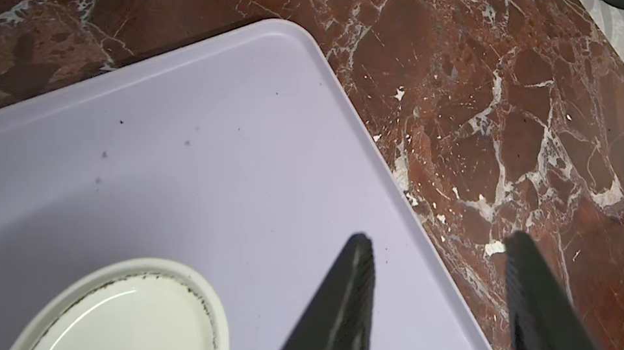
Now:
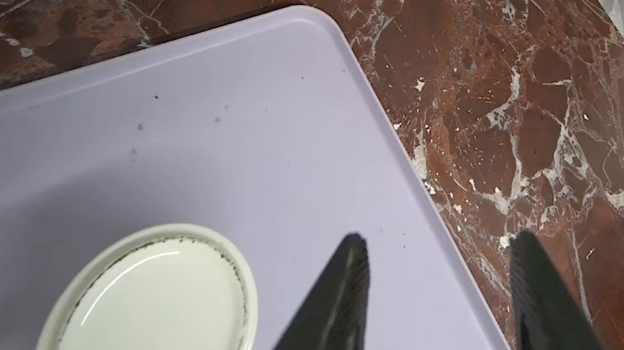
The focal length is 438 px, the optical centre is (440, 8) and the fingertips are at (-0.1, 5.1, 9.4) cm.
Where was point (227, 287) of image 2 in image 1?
[195, 323]
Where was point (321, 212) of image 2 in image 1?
[297, 229]
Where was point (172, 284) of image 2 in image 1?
[137, 323]
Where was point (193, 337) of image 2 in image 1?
out of view
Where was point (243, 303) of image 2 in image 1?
[212, 338]
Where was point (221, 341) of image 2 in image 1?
out of view
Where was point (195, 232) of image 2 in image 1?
[160, 267]
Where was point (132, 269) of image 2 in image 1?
[91, 311]
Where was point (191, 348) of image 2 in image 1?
out of view
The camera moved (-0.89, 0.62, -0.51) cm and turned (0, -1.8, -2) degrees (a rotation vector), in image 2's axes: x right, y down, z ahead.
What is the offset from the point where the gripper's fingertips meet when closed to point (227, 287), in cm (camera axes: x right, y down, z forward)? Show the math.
In image 1: (195, 323)
Lens distortion: small
With the camera's turn undone = (195, 323) rotated by (0, 1.8, 2) degrees = (202, 309)
Parallax in x = 202 - 227 = -25 px
Pixels from centre = 202 - 440 = -238 px
Depth = (focal length · move right - pixels from centre · move ahead) / parallax = (438 · (-0.89) - (-238) · (-0.51)) / (-25) = (-389.82 - 121.38) / (-25) = -511.2 / (-25) = 20.4 cm
Right of the camera ≈ -9.9 cm
Down from the camera ≈ 12.2 cm
Offset = (right, down, depth) - fingertips = (-9.9, 12.2, 20.4) - (-0.1, 5.1, 9.4) = (-9.8, 7.1, 11.0) cm
Between the fingers? no
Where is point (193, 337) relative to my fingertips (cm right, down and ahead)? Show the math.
In image 1: out of view, so can't triangulate
Depth by eye ≈ 19.2 cm
Right of the camera ≈ -10.9 cm
Down from the camera ≈ 13.5 cm
Offset = (right, down, depth) - fingertips = (-10.9, 13.5, 19.2) - (-0.1, 5.1, 9.4) = (-10.8, 8.4, 9.8) cm
Between the fingers? no
